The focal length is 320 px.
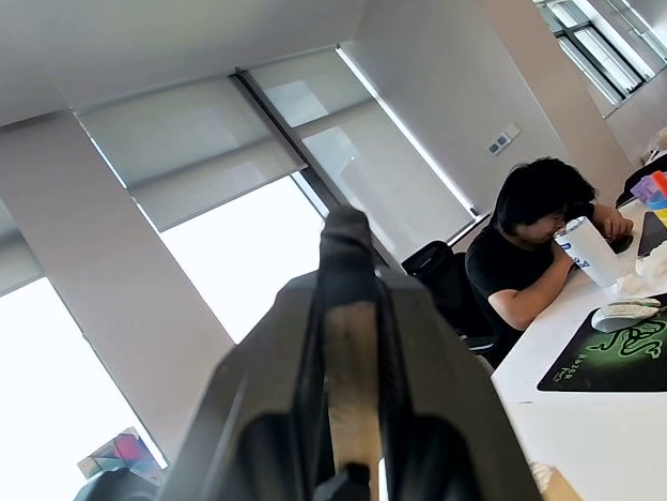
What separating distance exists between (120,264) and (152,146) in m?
0.81

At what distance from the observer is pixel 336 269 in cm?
8.3

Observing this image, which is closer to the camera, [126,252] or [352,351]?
[352,351]

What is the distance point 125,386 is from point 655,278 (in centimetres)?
183.7

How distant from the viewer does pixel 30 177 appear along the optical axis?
1582 millimetres

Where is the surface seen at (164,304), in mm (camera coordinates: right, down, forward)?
(-814, 261, 1577)

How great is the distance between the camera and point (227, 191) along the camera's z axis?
2078 mm

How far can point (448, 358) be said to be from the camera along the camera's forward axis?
6.5cm

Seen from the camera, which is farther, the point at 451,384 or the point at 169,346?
the point at 169,346

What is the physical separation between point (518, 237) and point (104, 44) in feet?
6.73

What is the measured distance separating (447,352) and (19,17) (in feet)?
6.67

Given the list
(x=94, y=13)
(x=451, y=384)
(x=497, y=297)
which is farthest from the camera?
(x=94, y=13)

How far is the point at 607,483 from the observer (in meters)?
0.36

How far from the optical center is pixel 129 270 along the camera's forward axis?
157.7 cm

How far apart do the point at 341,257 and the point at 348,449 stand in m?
0.05

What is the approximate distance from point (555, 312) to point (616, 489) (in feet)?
1.94

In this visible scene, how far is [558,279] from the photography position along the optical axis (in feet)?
3.08

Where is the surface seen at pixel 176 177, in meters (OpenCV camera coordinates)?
(-0.933, -0.434, 1.992)

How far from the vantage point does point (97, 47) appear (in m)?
1.63

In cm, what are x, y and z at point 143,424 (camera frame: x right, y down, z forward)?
(-82.1, 75.3, 139.7)

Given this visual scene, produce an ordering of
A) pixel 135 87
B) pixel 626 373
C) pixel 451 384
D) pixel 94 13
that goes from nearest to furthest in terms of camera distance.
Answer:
pixel 451 384 → pixel 626 373 → pixel 94 13 → pixel 135 87

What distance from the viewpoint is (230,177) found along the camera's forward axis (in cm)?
211.8
